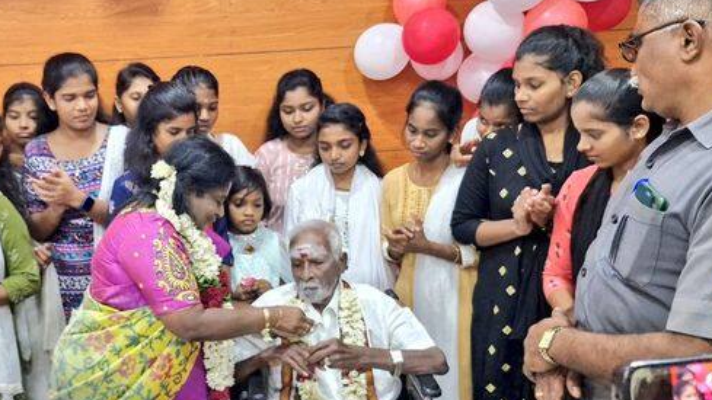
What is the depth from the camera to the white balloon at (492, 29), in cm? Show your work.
Edge pixels: (464, 20), (518, 44)
Real size across the view ≈ 28.9 cm
Apparent size = sqrt((518 - 464)^2 + (44 - 20)^2) = 59 px
Focal length ≈ 790 px
Distance = focal length * real size / apparent size = 790 * 28.9 / 59 = 387.0 cm
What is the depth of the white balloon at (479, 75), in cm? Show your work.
Edge pixels: (497, 63), (468, 101)
Real size across the view ≈ 24.5 cm
Apparent size = sqrt((497 - 468)^2 + (101 - 63)^2) = 48 px
Distance = focal length * real size / apparent size = 790 * 24.5 / 48 = 403.2 cm
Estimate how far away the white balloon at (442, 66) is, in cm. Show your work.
Edge pixels: (411, 67), (464, 49)
Real size across the view ≈ 28.8 cm
Apparent size = sqrt((464 - 411)^2 + (67 - 49)^2) = 56 px
Distance = focal length * real size / apparent size = 790 * 28.8 / 56 = 406.3 cm
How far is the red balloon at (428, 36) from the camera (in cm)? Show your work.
Edge pixels: (402, 36), (461, 36)
Real size across the view ≈ 28.7 cm
Apparent size = 461 - 402 = 59 px
Distance = focal length * real size / apparent size = 790 * 28.7 / 59 = 384.3 cm
